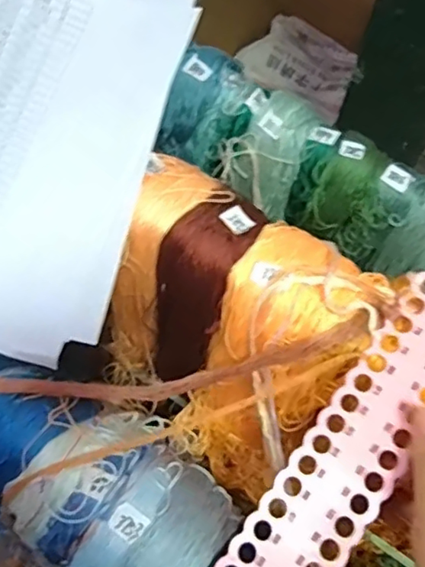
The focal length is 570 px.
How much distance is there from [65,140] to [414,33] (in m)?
0.768

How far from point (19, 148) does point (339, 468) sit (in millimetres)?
327

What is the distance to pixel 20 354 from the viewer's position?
412 millimetres

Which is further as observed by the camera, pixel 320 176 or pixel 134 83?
pixel 320 176

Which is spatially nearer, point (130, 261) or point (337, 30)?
point (130, 261)

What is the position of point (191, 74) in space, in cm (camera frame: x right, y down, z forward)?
(-2.2, -21.5, 59.0)

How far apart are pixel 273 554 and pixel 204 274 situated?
0.606ft

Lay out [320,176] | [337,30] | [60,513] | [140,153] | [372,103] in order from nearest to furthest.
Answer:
[60,513]
[140,153]
[320,176]
[372,103]
[337,30]

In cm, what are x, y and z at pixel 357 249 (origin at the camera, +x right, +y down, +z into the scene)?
(14.9, -3.5, 59.3)

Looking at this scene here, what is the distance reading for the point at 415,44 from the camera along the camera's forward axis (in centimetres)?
98.3

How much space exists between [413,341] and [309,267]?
8.3 cm

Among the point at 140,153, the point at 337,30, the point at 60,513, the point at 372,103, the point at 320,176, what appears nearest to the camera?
the point at 60,513

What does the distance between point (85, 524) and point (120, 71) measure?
1.080 feet

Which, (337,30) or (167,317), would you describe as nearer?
(167,317)

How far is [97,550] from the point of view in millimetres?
364

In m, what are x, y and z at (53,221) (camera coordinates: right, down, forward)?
(-0.117, -0.046, 0.421)

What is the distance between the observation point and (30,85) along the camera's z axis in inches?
17.83

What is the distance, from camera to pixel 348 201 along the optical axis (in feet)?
1.865

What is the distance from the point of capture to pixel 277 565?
34.2cm

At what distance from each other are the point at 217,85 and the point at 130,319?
0.854 ft

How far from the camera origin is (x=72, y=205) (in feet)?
1.381

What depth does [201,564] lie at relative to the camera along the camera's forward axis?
352 millimetres

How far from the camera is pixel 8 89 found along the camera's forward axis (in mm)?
452
